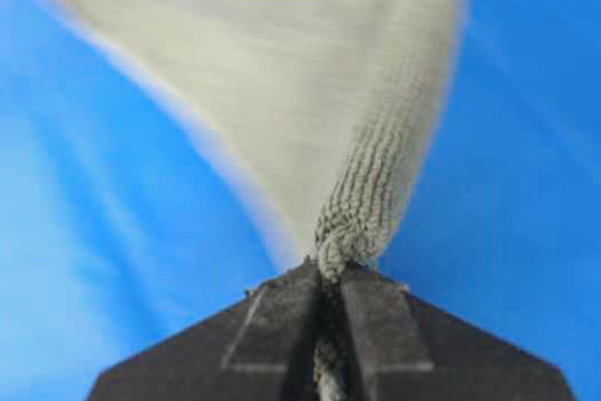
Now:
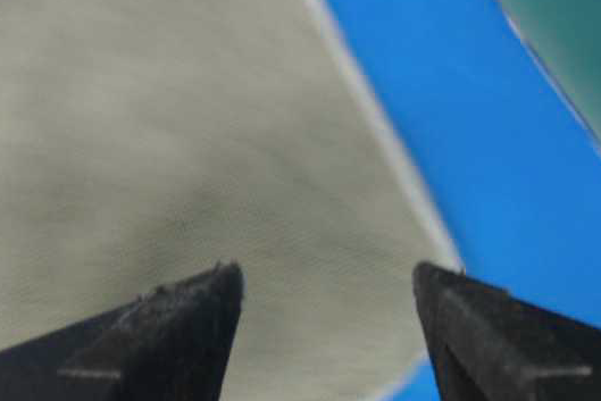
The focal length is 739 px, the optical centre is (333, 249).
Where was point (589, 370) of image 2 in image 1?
on the gripper
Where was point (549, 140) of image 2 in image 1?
out of view
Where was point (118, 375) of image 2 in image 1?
on the gripper
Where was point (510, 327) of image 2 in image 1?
on the gripper
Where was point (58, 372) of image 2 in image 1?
on the gripper
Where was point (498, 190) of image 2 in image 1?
out of view
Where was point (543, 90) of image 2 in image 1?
out of view
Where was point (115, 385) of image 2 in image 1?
on the gripper
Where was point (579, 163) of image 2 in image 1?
out of view
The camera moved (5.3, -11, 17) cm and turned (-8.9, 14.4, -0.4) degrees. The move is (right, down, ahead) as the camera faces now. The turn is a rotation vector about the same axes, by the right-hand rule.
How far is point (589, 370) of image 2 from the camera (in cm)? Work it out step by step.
Match in image 1: it moves with the camera, so can't triangulate
Depth: about 8.7 cm
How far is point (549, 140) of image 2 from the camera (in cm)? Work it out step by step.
Match in image 1: out of view, so can't triangulate
Depth: about 31.6 cm
